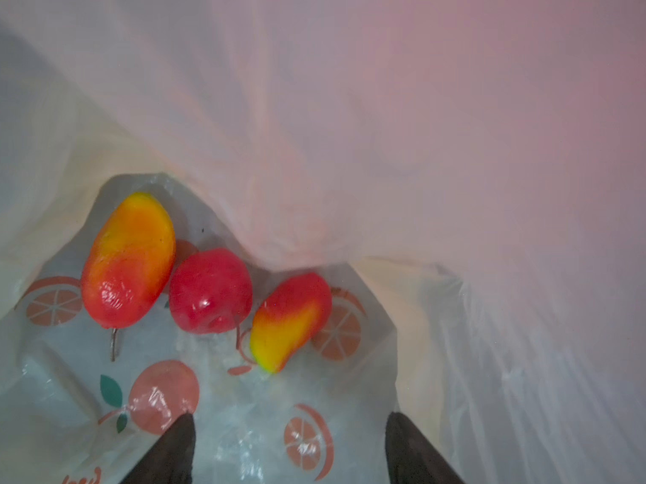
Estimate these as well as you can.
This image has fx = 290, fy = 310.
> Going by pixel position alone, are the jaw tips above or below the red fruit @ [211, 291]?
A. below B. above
A
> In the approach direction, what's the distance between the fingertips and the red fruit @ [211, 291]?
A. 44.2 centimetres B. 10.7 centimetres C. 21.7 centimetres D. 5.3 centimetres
B
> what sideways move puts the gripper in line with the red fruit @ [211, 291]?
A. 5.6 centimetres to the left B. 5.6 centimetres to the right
A
